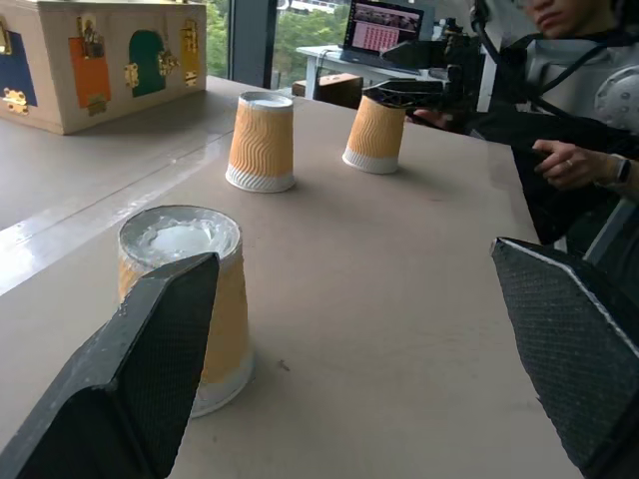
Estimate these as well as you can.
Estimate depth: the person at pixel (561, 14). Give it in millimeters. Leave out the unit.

753

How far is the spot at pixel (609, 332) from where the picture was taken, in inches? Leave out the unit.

2.4

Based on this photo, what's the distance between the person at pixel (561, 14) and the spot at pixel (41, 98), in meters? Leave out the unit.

0.880

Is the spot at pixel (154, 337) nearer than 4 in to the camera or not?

Yes

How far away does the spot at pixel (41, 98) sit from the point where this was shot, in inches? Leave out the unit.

16.6

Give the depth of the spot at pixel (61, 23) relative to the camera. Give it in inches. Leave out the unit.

15.3

